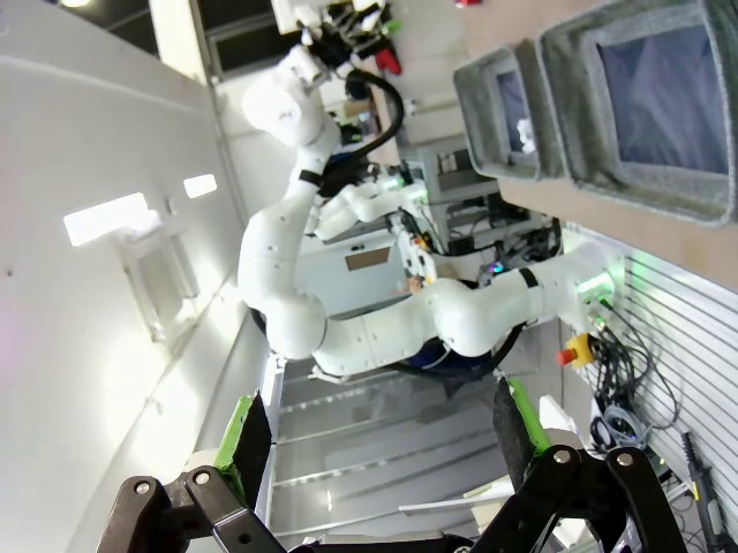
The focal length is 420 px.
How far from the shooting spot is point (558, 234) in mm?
2536

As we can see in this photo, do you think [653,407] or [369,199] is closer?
[653,407]

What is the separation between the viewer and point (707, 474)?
53.6 centimetres

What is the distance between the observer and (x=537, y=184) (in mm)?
753

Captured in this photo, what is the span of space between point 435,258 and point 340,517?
8.566 feet

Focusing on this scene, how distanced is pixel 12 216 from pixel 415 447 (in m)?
3.97

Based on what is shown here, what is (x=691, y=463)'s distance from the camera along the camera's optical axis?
565 millimetres

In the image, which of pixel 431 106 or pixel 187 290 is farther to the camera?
pixel 187 290

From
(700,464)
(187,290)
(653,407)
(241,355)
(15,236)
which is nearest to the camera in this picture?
(700,464)

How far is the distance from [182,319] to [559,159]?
314.4 cm

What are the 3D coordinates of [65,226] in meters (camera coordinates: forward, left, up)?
(1.838, 1.612, 0.321)

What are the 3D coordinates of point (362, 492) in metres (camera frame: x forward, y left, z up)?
(3.716, 0.035, -1.978)

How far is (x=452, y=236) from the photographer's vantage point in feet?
8.05

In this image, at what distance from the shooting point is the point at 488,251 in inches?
105.99

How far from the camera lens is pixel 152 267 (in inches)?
110.25

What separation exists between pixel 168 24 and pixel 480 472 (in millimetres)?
6714

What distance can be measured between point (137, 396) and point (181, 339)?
83.2cm

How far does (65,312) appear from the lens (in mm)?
1727

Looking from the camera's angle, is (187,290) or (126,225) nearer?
(126,225)

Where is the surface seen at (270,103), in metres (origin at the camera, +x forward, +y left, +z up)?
(0.738, 0.182, 0.349)

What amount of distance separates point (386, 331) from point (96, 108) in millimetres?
2732

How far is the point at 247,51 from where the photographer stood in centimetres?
521.6

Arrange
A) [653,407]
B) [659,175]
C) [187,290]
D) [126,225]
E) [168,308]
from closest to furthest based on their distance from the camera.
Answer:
[659,175]
[653,407]
[126,225]
[168,308]
[187,290]
